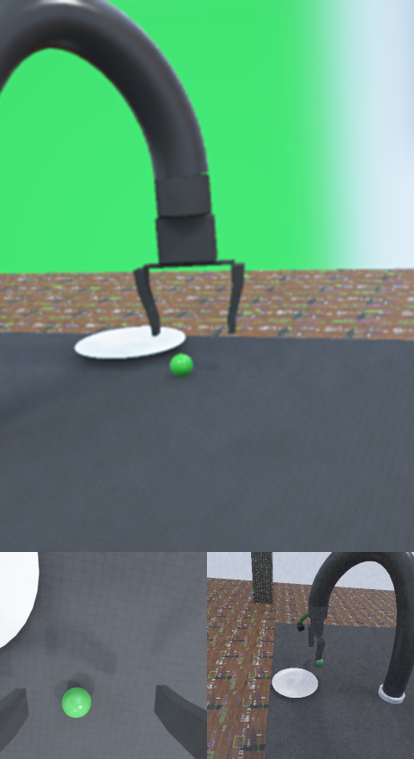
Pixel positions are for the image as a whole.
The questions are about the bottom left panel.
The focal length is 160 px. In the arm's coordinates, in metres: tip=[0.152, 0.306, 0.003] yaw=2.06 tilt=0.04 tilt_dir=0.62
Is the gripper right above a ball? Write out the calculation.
Ball: pixel (76, 702)
Where the gripper would land: (90, 674)
Gap right in the picture: about -0.014 m
Gap up in the picture: about -0.016 m
Picture right, in the arm's axes = (cos(yaw), sin(yaw)) = (cos(2.06), sin(2.06)) = (-0.470, 0.883)
Picture up, in the arm's axes = (-sin(yaw), cos(yaw)) = (-0.883, -0.470)
Move = gap right * picture right + gap up * picture up = -0.014 * (-0.470, 0.883) + (-0.016) * (-0.883, -0.470) = (0.021, -0.005) m
Goal = tip + move = (0.152, 0.306) + (0.021, -0.005) = (0.173, 0.301) m
Distance to move = sqrt(0.021^2 + (-0.005)^2) = 0.022 m
Lined up (within 0.02 m)? 0.022 >= 0.02, so no
